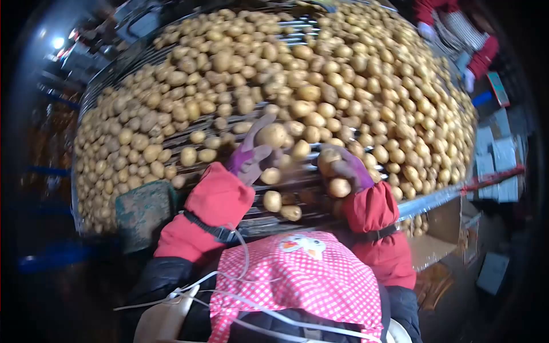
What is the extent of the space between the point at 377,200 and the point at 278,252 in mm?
210

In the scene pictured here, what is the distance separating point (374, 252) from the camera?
0.865ft

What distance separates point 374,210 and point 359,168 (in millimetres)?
86

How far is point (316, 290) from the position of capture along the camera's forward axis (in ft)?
0.448

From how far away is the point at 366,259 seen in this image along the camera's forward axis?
266 millimetres

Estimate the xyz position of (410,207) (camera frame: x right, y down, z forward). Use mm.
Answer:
(431, 100, 416)

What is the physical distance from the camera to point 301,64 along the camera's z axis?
45.8 cm

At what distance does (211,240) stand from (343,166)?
28.0 centimetres

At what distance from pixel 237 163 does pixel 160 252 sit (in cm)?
22.6

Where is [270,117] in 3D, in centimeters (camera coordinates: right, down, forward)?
(-0.2, -11.0, 32.4)

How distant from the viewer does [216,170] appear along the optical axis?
1.044 feet

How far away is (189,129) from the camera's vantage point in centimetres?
51.6

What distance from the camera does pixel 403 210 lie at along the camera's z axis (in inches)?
16.37

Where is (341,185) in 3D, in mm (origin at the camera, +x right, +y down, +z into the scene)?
(129, 20, 309)

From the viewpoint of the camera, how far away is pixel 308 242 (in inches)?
9.48

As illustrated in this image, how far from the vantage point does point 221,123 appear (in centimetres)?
46.6

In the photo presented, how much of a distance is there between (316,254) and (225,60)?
1.697 ft

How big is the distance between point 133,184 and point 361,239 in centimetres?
64.9
